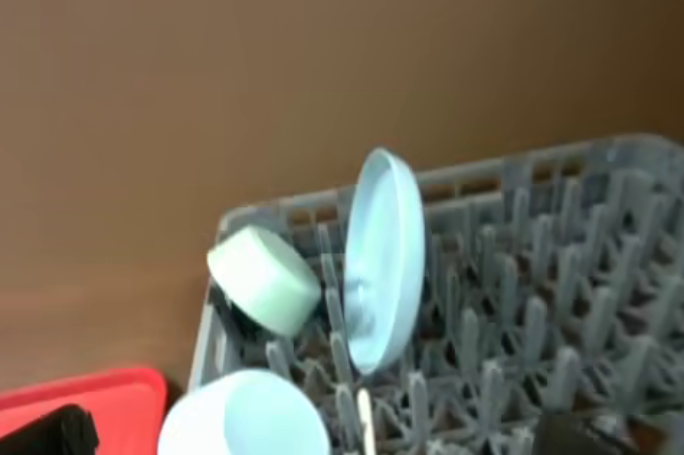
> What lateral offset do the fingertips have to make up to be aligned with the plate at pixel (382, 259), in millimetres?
64 mm right
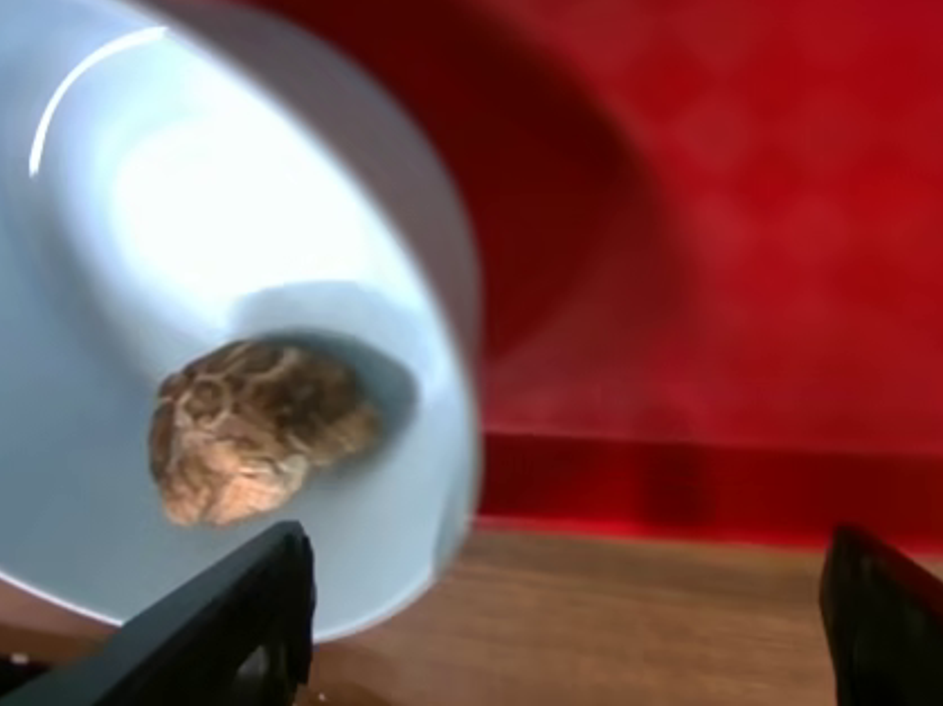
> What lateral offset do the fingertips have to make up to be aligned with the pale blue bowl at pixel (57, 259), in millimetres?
94 mm left
